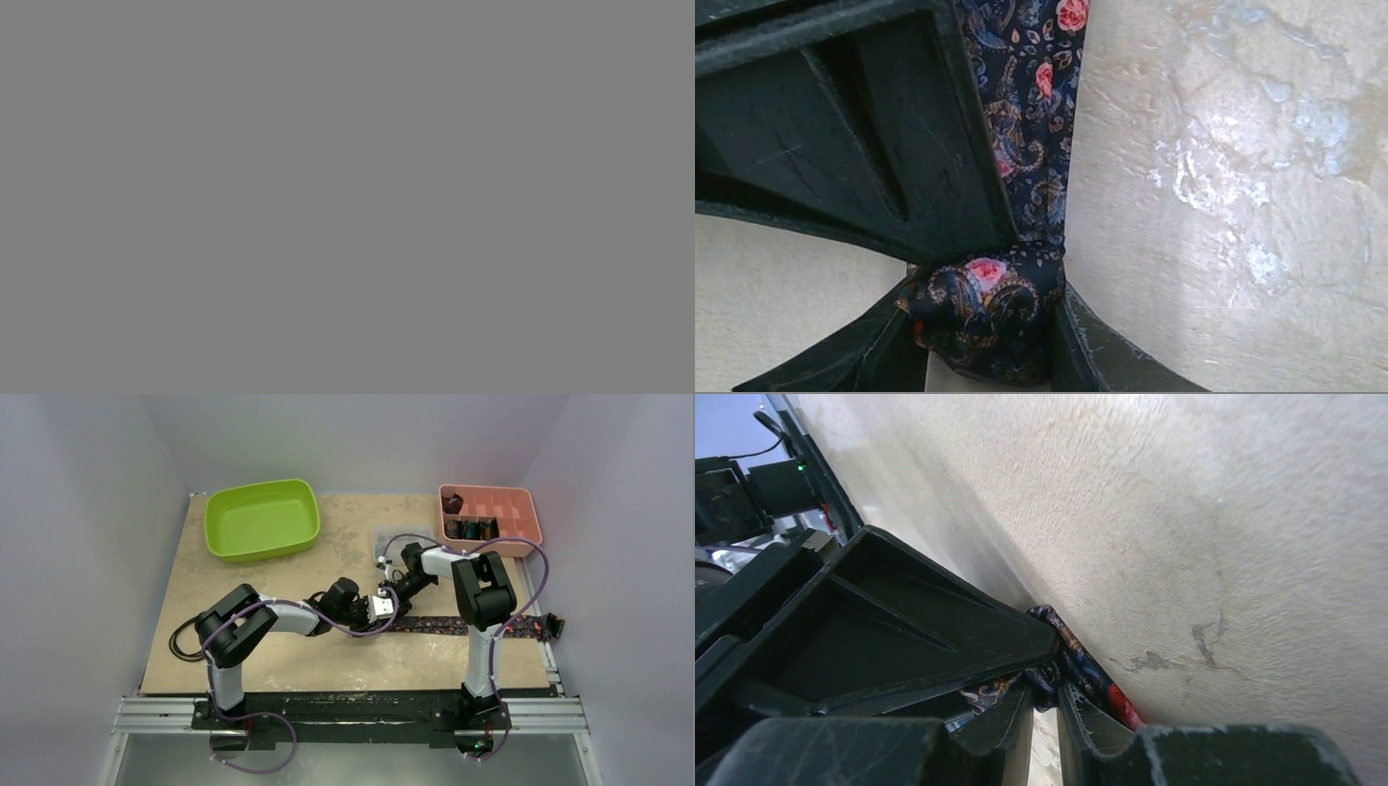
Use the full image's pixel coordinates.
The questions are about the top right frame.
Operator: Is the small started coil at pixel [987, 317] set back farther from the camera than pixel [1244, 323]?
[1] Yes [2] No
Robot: 2
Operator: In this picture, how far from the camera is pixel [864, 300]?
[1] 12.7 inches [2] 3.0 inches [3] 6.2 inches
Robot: 3
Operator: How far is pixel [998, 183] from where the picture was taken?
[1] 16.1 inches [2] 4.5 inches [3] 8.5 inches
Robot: 2
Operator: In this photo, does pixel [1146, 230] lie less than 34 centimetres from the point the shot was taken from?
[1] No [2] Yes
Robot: 2
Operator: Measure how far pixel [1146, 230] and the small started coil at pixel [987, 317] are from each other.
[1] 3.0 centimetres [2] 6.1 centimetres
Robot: 2
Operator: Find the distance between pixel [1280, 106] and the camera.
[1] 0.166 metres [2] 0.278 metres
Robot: 1
